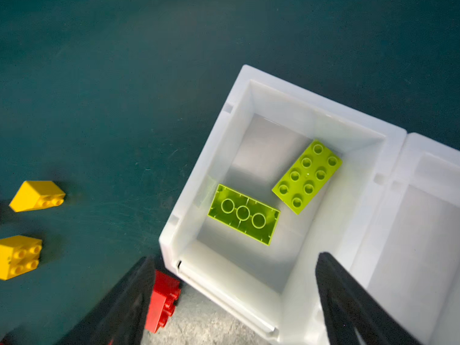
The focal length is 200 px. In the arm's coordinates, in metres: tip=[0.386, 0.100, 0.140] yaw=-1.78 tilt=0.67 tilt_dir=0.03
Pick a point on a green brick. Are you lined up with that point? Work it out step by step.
Green brick: at (243, 213)
Spot straight below the gripper: (245, 226)
Offset right in the picture ≈ 0.000 m
Offset up in the picture ≈ 0.011 m
Picture right, in the arm's axes = (cos(yaw), sin(yaw)) = (cos(-1.78), sin(-1.78)) = (-0.208, -0.978)
Picture up, in the arm's axes = (-sin(yaw), cos(yaw)) = (0.978, -0.208)
Move = offset right × picture right + offset up × picture up = 0.000 × (-0.208, -0.978) + 0.011 × (0.978, -0.208) = (0.011, -0.002) m
New position = tip + move = (0.386, 0.100) + (0.011, -0.002) = (0.397, 0.098) m
Distance to move = √(0.011² + (-0.002)²) = 0.011 m
Lined up (within 0.02 m)? 0.011 < 0.02, so yes
